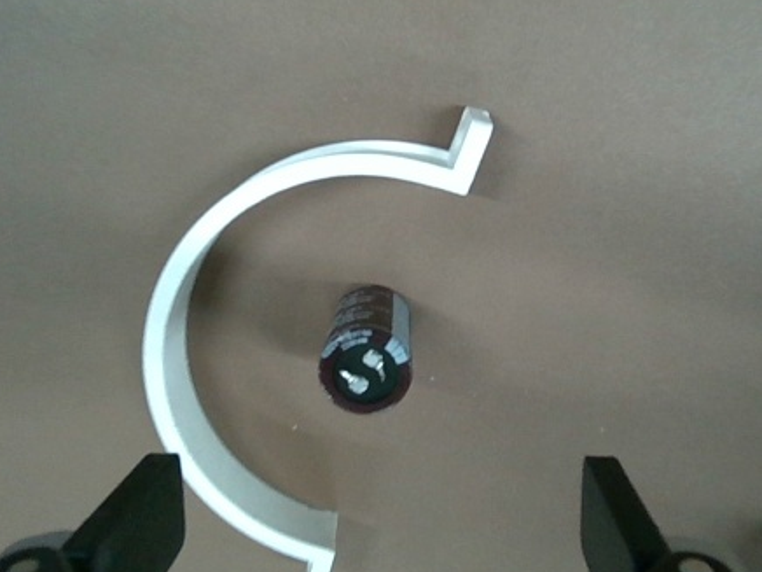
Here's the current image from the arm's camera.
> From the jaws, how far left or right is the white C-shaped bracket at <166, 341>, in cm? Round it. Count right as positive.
-8
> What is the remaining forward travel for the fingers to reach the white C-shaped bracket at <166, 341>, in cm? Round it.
7
